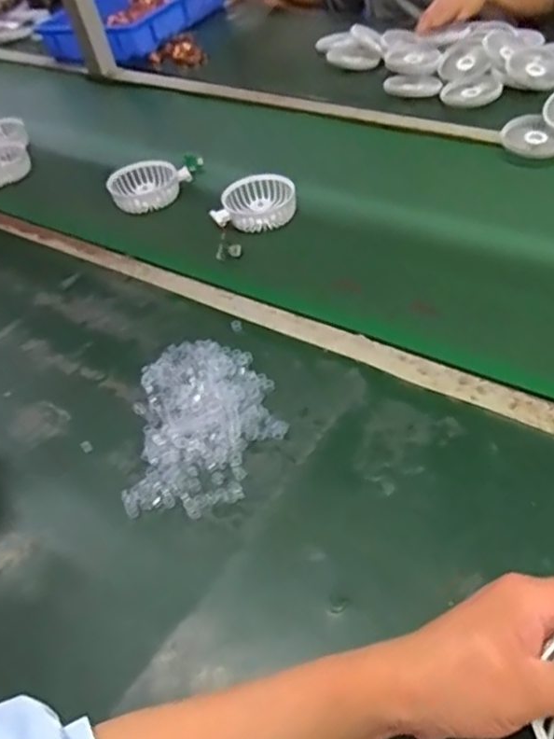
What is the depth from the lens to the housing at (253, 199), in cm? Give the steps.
Opposite edges: (210, 211), (295, 211)
Physical span across the line of sight ≈ 10.6 cm
Apparent span = 295 − 210 = 85 px
Focal length ≈ 640 px
Distance = focal length × physical span ÷ apparent span = 640 × 10.6 ÷ 85 = 79.8 cm
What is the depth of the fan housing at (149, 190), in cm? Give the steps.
Opposite edges: (110, 196), (191, 174)
Physical span across the line of sight ≈ 11.1 cm
Apparent span = √((191 − 110)² + (196 − 174)²) = 84 px
Distance = focal length × physical span ÷ apparent span = 640 × 11.1 ÷ 84 = 84.6 cm
